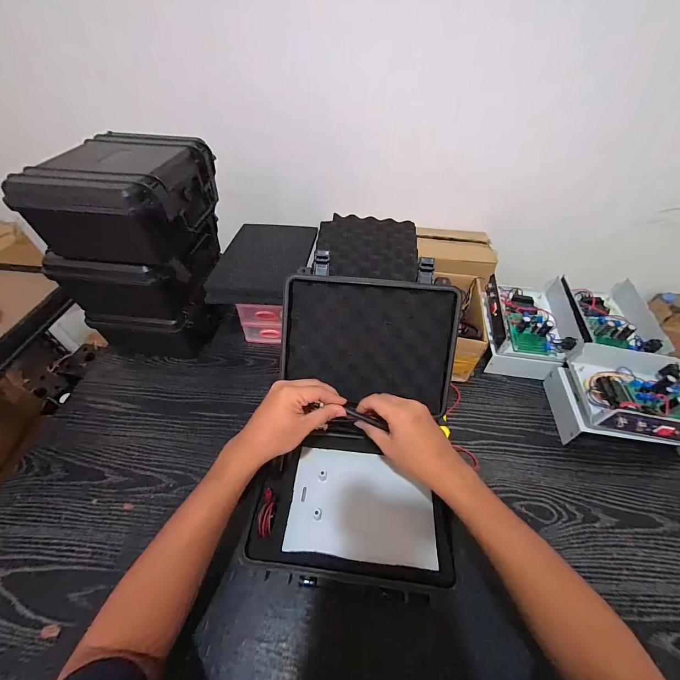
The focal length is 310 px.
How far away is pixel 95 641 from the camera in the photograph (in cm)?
30.0

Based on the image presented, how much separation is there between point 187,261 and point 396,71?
0.999 metres

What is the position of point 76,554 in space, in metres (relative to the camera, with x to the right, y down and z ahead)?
(-0.392, 0.319, 0.462)

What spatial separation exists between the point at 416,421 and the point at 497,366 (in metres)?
0.375

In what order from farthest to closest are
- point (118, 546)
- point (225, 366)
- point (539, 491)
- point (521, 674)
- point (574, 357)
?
point (225, 366) > point (574, 357) > point (539, 491) > point (118, 546) > point (521, 674)

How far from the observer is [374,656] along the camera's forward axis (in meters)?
0.389

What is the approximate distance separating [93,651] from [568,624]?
450mm

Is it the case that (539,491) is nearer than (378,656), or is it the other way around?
(378,656)

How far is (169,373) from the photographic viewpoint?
691mm

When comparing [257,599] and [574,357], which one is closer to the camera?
[257,599]

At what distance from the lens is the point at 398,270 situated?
0.605 m

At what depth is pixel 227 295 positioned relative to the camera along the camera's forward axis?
66.2cm

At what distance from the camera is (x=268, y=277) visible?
2.352 ft

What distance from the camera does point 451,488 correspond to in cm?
35.4

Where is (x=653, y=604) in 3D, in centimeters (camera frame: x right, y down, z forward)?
(44.3, 37.5, 43.9)

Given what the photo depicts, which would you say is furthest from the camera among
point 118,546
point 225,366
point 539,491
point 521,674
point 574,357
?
point 225,366

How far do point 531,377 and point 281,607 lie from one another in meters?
0.626

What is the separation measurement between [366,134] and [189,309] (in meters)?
0.973

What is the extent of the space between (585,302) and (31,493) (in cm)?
115.3

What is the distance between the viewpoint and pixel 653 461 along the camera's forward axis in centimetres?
56.8

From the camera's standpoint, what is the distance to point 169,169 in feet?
1.606

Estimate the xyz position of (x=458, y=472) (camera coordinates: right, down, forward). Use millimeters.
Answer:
(137, 154, 360)
